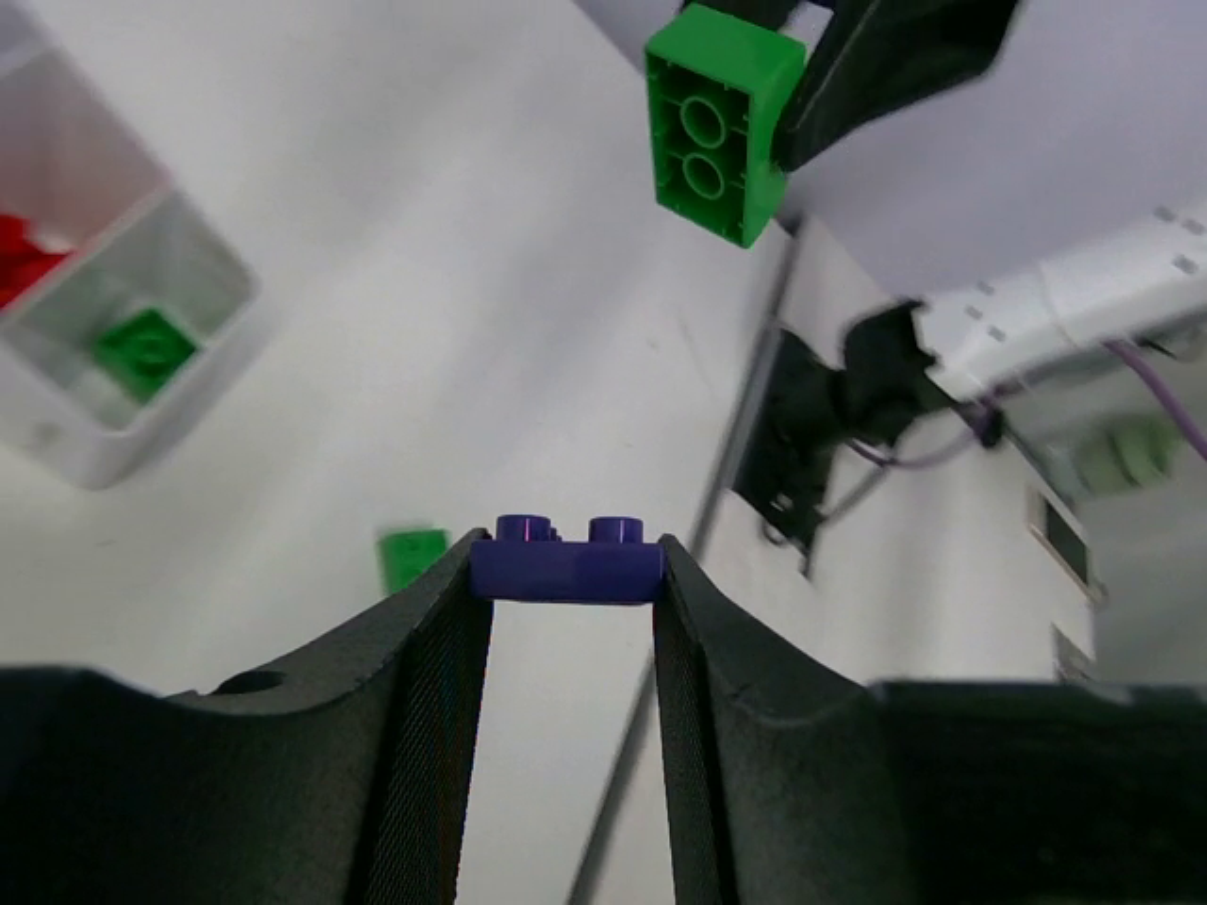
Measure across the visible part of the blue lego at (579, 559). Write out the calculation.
Physical span ≈ 3.3 cm
Edge pixels: (470, 557), (662, 561)
Span in the image = √((662 − 470)² + (561 − 557)²) = 192 px
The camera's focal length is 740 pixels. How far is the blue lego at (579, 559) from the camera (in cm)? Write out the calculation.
Depth = focal length × physical span / span in the image = 740 × 3.3 / 192 = 12.7 cm
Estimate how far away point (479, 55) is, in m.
0.559
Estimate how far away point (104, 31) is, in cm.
38.1
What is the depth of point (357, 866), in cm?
7.1
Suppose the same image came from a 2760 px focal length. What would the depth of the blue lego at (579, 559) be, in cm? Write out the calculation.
Depth = focal length × physical span / span in the image = 2760 × 3.3 / 192 = 47.4 cm
